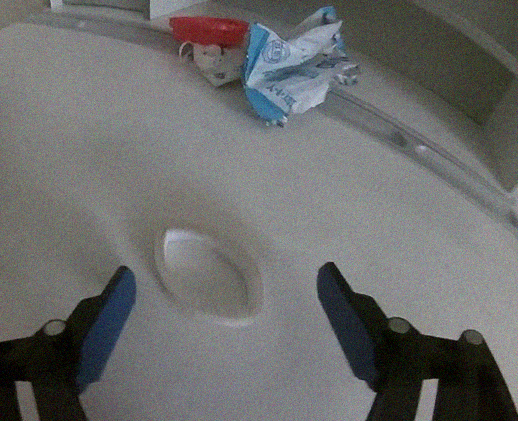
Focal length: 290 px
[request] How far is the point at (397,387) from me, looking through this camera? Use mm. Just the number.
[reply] 52
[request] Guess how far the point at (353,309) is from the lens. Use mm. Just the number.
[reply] 83
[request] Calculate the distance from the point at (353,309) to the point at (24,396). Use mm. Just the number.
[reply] 151
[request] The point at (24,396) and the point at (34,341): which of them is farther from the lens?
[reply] point at (24,396)
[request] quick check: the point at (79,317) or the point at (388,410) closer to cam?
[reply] point at (388,410)
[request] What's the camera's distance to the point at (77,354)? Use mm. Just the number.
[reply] 57
